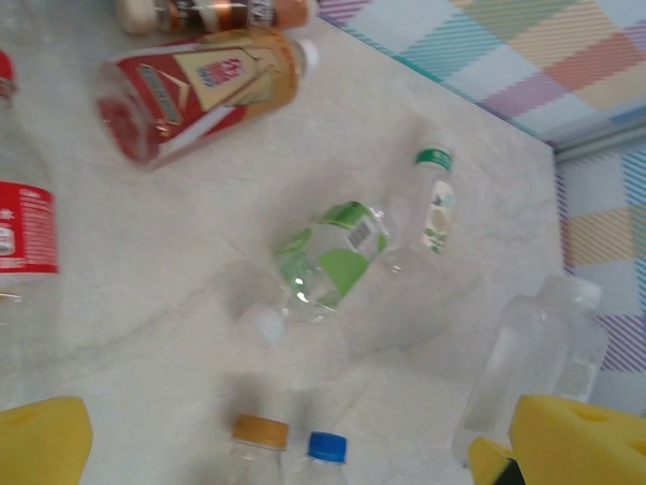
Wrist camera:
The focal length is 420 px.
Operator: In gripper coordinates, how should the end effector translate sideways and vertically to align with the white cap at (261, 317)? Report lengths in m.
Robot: The gripper should go 0.025 m left and 0.097 m down.
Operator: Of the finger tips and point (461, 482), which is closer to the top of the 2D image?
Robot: The finger tips are nearer the top of the 2D image than point (461, 482).
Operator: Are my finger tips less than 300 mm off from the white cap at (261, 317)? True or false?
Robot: True
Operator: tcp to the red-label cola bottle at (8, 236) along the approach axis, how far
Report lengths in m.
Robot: Around 0.118 m forward.
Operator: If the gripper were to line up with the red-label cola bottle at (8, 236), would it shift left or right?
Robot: left
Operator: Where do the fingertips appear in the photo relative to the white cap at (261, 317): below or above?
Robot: In the photo, the fingertips are below the white cap at (261, 317).
